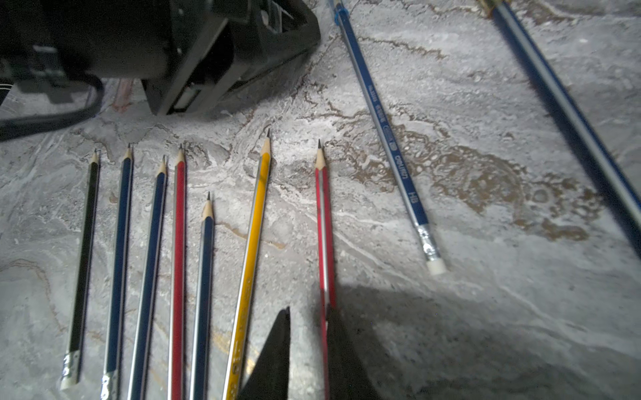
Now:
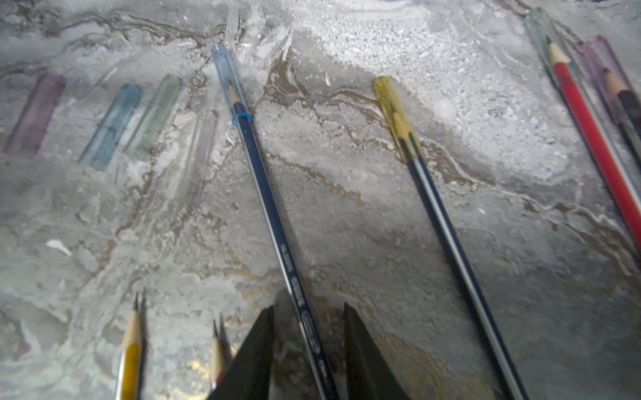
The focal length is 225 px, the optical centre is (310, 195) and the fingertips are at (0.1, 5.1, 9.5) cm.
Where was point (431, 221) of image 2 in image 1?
[516, 58]
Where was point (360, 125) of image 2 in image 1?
[444, 0]
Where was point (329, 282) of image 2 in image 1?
[407, 114]
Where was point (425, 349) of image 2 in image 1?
[501, 157]
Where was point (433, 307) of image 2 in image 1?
[514, 124]
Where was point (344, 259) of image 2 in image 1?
[422, 98]
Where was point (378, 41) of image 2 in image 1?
out of view
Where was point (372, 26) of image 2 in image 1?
out of view
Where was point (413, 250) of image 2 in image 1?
[493, 83]
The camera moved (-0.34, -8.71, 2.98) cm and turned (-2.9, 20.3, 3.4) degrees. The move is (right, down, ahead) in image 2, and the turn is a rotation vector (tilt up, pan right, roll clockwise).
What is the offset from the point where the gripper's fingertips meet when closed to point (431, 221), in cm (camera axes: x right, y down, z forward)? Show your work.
Same point in image 1: (516, 58)
Lens distortion: small
Corrected for the turn = (516, 58) rotated by (2.9, -20.3, -3.4) degrees = (399, 64)
Shift in y = 64 - 221 = -157 px
Pixels from centre = 64 - 195 = -131 px
Depth = (focal length * move down - pixels from centre * move ahead) / shift = (225 * (-8.71) - (-131) * 2.98) / (-157) = (-1959.75 - (-390.38)) / (-157) = -1569.37 / (-157) = 10.0 cm
Right of the camera = (x - centre x) * depth / focal length = (431 - 310) * 10.0 / 225 = 5.4 cm
Down from the camera = (y - centre y) * depth / focal length = (221 - 195) * 10.0 / 225 = 1.2 cm
Offset = (right, down, depth) - fingertips = (5.4, 1.2, 10.0) - (0.1, 5.1, 9.5) = (5.3, -3.9, 0.5) cm
If I closed now, would that point be between the fingertips? no
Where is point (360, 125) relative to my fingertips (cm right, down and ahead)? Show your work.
Same point in image 1: (444, 0)
Lens distortion: small, but non-square pixels can throw off triangulation
Depth by eye: about 12.1 cm
Right of the camera: about 2.7 cm
Down from the camera: about -3.6 cm
Offset = (right, down, depth) - fingertips = (2.7, -3.6, 12.1) - (0.1, 5.1, 9.5) = (2.6, -8.7, 2.6) cm
If I closed now, would that point be between the fingertips? no
